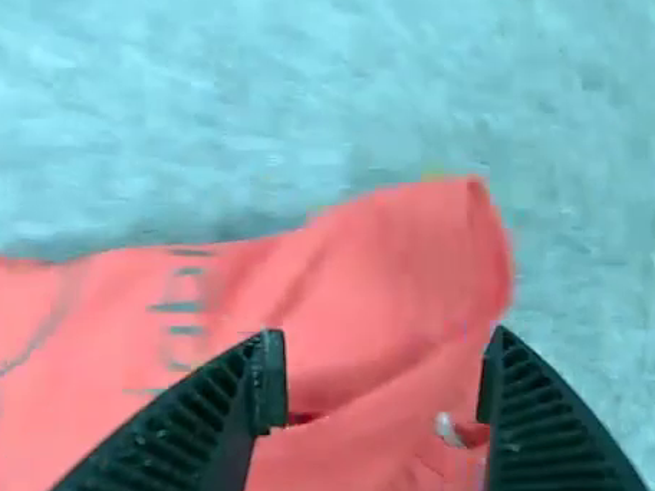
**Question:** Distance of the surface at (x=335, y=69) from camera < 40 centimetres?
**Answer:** yep

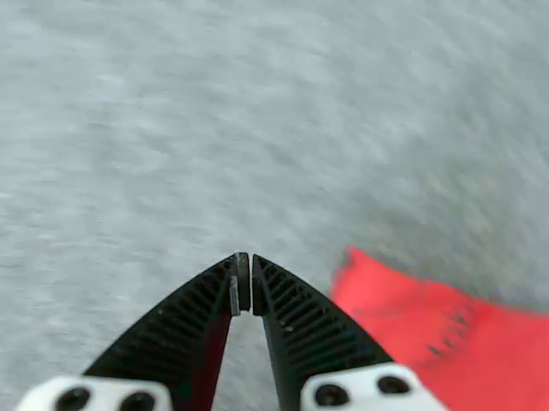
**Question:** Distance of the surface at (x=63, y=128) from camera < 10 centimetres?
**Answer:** nope

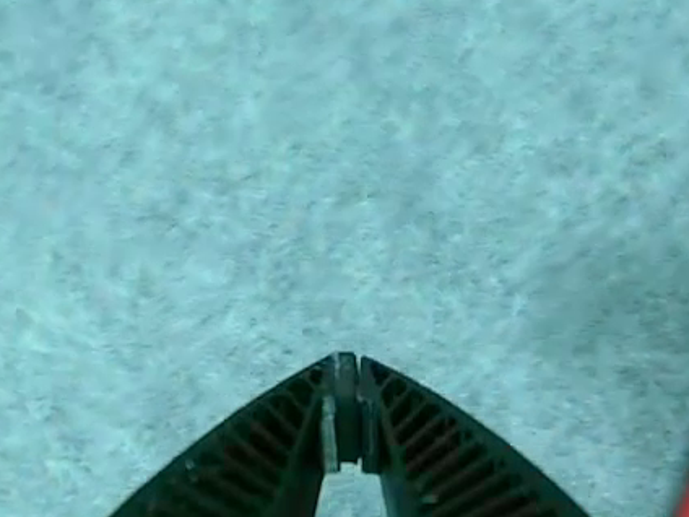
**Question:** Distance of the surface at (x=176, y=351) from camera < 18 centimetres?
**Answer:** nope

